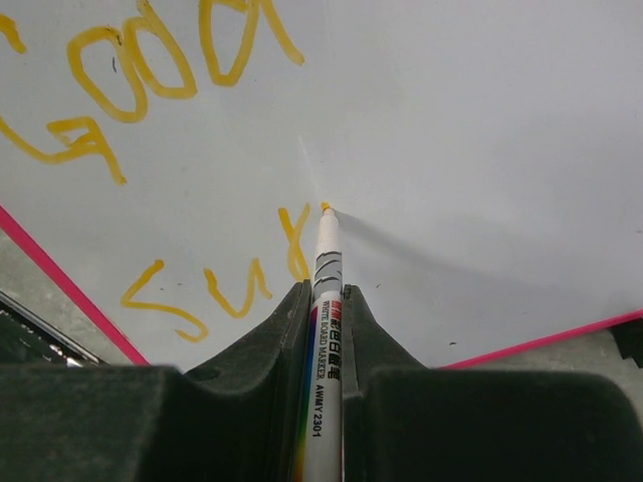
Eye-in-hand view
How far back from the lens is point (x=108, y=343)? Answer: roughly 0.316m
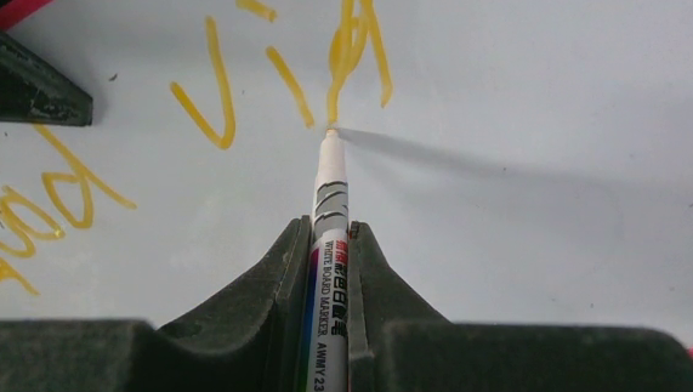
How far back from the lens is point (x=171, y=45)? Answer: roughly 0.166m
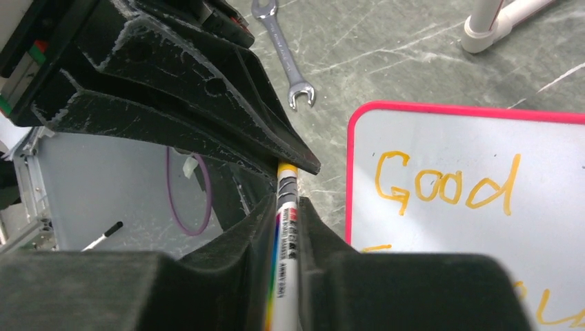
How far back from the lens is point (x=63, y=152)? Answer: roughly 0.653m
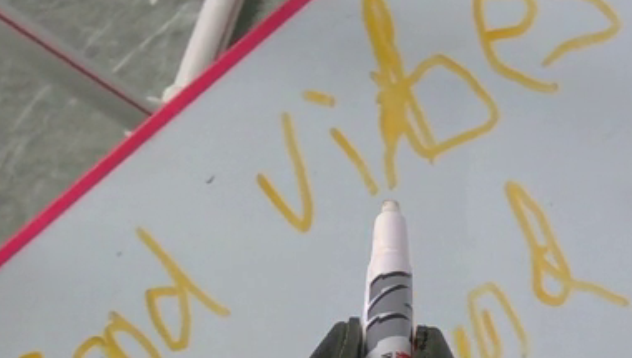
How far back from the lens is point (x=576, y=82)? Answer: roughly 0.282m
